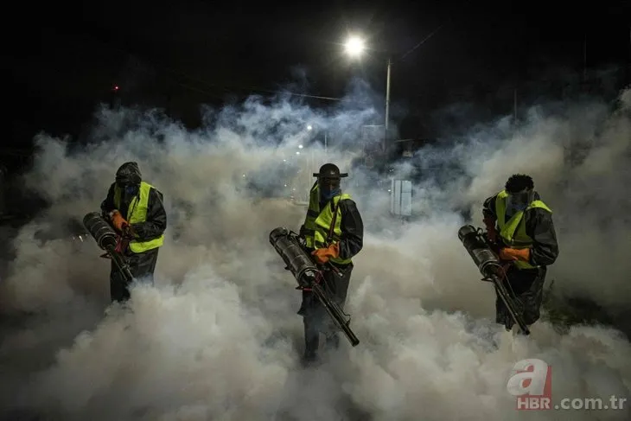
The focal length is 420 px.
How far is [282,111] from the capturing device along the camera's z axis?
55.5ft

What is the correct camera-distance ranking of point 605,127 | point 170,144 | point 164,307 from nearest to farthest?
point 164,307 → point 605,127 → point 170,144

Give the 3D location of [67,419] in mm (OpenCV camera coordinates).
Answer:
(-1807, 1526, 3096)

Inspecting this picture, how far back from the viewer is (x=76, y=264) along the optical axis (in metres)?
6.64

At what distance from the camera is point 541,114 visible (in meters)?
9.54

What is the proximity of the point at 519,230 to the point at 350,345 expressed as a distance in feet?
6.36

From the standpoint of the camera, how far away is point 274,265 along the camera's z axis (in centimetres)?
778

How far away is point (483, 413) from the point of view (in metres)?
3.20

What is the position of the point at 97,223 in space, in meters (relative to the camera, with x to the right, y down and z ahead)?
(-2.28, 0.14, 4.44)

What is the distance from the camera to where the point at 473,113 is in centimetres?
1603

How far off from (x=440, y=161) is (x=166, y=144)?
886cm

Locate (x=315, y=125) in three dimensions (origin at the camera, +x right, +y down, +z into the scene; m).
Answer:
(-0.02, -3.93, 19.69)

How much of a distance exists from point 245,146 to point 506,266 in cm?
1125

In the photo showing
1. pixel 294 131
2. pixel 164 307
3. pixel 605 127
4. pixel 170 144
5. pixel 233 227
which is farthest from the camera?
pixel 294 131

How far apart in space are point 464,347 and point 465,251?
3.54m

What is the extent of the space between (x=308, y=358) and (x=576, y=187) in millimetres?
5710

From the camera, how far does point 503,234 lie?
3979 millimetres

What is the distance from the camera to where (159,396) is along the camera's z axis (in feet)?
11.0

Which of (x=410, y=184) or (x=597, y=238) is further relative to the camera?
(x=410, y=184)

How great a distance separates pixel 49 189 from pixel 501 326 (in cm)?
985

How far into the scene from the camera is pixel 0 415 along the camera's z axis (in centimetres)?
314

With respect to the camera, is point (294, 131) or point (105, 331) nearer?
point (105, 331)

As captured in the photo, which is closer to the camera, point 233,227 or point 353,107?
point 233,227
